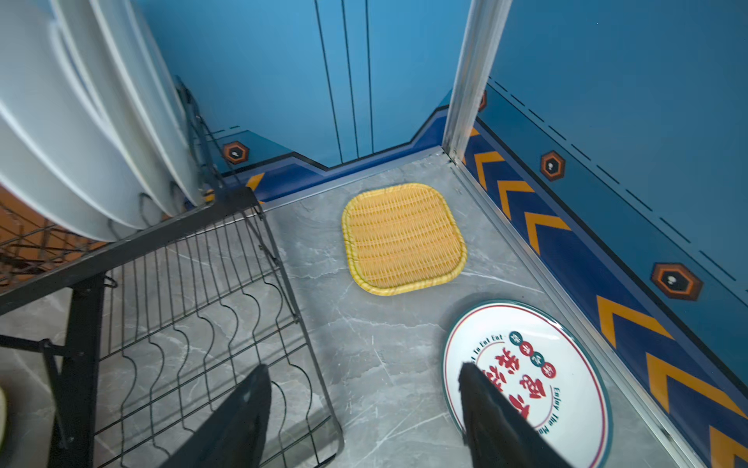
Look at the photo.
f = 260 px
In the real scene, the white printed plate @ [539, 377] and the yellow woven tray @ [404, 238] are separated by twenty-seven centimetres, point to point.
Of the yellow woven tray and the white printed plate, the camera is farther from the yellow woven tray.
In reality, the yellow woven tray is twenty centimetres wide.
